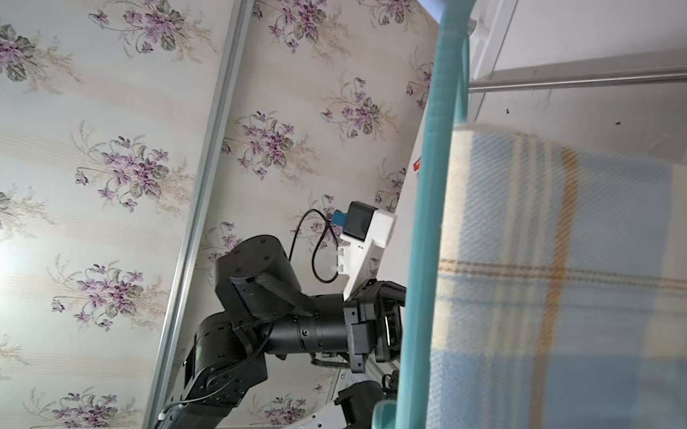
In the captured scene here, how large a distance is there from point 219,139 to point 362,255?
16.49 inches

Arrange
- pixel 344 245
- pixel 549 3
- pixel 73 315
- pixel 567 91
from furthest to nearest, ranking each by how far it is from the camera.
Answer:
1. pixel 73 315
2. pixel 549 3
3. pixel 567 91
4. pixel 344 245

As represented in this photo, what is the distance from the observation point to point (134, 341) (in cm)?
68.8

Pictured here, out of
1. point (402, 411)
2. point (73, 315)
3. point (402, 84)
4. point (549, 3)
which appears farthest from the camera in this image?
point (402, 84)

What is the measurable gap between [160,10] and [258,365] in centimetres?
56.2

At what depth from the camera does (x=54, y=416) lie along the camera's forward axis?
2.146 feet

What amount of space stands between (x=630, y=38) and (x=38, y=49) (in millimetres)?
800

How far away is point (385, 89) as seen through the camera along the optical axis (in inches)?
31.90

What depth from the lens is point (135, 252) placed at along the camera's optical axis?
0.669 meters

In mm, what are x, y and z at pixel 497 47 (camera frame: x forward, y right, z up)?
(625, 254, 253)

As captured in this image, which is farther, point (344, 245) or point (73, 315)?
point (73, 315)

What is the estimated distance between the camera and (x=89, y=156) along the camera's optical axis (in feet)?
2.045

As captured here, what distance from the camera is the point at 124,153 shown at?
0.642m

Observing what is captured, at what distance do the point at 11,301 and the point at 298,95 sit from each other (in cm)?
59.0

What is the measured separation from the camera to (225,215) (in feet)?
2.371

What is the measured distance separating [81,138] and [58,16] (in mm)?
163

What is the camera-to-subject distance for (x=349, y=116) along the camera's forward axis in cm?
78.9

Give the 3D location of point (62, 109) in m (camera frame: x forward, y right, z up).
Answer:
(0.602, -0.437, 0.149)

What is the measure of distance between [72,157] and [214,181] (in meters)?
0.217

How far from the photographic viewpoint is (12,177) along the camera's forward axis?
23.22 inches

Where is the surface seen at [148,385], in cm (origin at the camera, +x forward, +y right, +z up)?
(71.2, -38.4, -31.8)

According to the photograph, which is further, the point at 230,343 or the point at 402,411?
the point at 230,343

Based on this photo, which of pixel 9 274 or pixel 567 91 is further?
pixel 9 274
